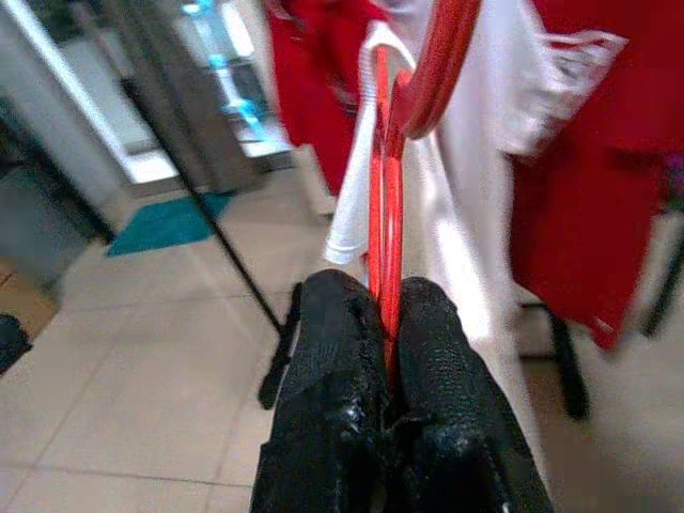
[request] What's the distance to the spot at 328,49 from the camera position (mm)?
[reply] The spot at 328,49 sits about 575 mm away.
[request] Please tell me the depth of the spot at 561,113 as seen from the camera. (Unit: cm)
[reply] Approximately 48.4 cm.
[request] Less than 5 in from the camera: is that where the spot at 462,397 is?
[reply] Yes.
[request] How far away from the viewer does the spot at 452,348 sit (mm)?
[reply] It's 69 mm away.
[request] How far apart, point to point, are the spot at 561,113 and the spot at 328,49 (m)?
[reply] I get 0.302 m.
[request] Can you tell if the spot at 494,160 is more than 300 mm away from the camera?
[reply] Yes.
